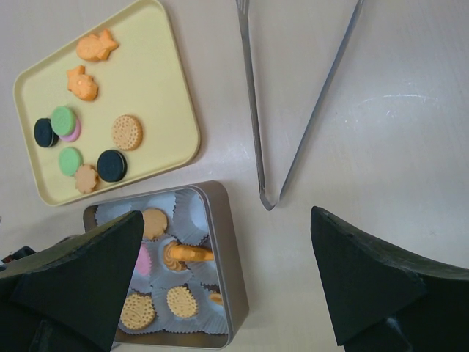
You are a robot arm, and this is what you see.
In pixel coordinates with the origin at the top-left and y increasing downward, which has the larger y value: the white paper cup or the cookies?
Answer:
the white paper cup
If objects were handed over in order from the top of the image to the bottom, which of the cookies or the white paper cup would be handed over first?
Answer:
the cookies
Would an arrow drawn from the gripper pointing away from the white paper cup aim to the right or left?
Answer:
right
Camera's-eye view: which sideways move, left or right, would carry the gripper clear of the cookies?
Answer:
right
